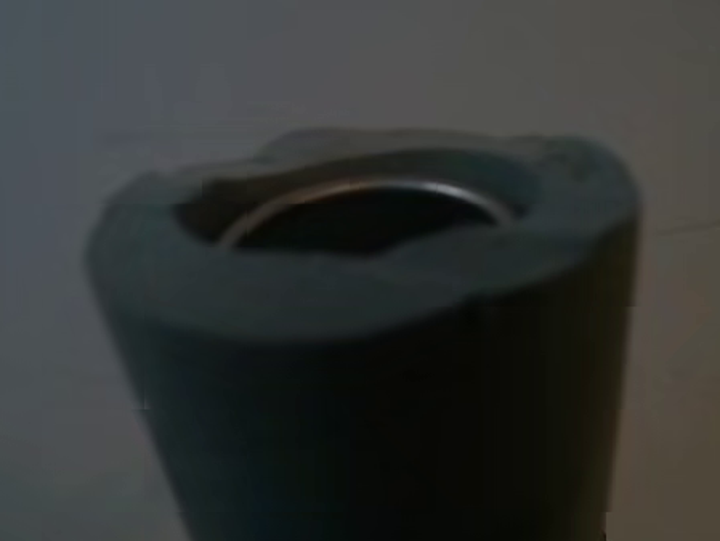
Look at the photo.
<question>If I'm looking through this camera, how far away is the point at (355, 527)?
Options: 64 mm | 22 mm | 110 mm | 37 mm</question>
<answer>64 mm</answer>
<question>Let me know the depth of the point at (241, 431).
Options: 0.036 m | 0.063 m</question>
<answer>0.063 m</answer>
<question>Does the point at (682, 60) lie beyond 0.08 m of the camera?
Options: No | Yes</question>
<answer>Yes</answer>
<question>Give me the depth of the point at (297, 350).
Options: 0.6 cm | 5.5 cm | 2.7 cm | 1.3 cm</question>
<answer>5.5 cm</answer>
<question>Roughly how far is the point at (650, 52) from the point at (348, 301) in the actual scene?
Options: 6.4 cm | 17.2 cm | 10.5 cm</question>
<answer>10.5 cm</answer>
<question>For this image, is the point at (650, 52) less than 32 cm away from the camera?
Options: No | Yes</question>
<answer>Yes</answer>
